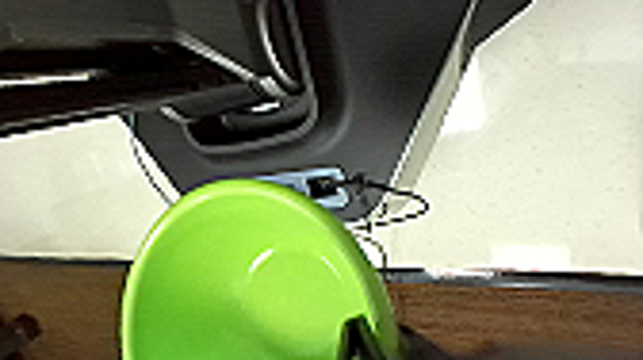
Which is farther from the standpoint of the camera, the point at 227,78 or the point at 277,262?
the point at 227,78

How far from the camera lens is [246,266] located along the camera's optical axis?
18.6 cm

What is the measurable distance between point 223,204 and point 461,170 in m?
0.62

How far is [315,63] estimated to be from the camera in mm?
391

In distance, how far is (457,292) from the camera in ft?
2.57

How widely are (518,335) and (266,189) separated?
81.7 cm

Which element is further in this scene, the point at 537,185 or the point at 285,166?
the point at 537,185

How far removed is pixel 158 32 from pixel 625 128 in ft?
2.32

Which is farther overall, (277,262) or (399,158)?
(399,158)

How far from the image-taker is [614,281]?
25.99 inches

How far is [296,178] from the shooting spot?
1.474ft

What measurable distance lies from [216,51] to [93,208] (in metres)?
1.32

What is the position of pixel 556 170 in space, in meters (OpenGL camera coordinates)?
(0.432, 0.018, -0.632)

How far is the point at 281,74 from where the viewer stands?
357 millimetres

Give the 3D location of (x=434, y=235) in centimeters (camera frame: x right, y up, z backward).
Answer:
(24.9, -12.2, -75.9)

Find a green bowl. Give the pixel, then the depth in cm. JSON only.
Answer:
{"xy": [254, 277], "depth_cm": 18.6}

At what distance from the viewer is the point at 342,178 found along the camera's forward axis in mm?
421

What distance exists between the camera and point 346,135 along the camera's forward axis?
408mm
